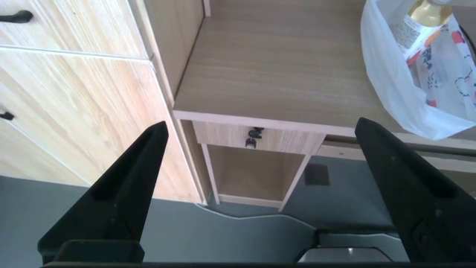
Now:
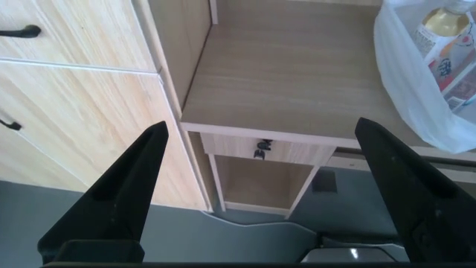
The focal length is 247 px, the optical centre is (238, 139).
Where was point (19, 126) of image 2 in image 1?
[12, 116]
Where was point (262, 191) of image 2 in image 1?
[255, 184]
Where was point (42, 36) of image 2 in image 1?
[34, 21]
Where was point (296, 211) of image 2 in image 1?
[289, 203]
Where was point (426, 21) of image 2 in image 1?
[412, 12]
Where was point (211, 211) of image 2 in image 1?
[205, 203]
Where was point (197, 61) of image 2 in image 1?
[190, 51]
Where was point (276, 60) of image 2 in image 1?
[267, 51]
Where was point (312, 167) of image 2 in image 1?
[303, 156]
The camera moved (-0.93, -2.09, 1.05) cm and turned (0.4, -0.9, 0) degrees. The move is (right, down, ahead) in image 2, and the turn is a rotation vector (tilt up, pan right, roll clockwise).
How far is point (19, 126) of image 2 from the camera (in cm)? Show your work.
Same point in image 1: (12, 116)
Lens distortion: small
Without the rotation = (12, 116) rotated by (-0.4, 0.9, 0) degrees = (19, 118)
Parallax in y = 118 - 126 = -8 px, too small to triangulate
Depth ≈ 58.7 cm
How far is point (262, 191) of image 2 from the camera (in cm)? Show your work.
Same point in image 1: (255, 184)
Lens distortion: small
Without the rotation = (255, 184) rotated by (-0.4, 0.9, 0) degrees = (259, 186)
Parallax in y = 186 - 191 = -5 px, too small to triangulate
Depth ≈ 101.8 cm
